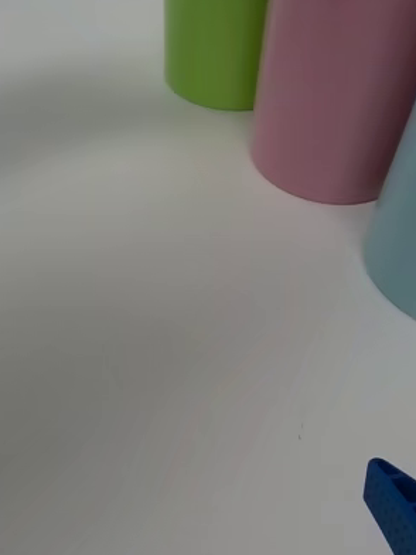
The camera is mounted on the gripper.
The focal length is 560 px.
How far is the surface at x=119, y=177 located from the surface at x=248, y=241?

Approximately 137mm

Distance from camera to the surface at x=354, y=166: does it exceed 200mm? True or false?

True

What's the depth to the surface at x=119, y=177?

Approximately 517mm

Check which of the surface at x=43, y=129 and the surface at x=327, y=92 is farther from the camera.

The surface at x=43, y=129

depth from camera for the surface at x=266, y=333

Approximately 410mm

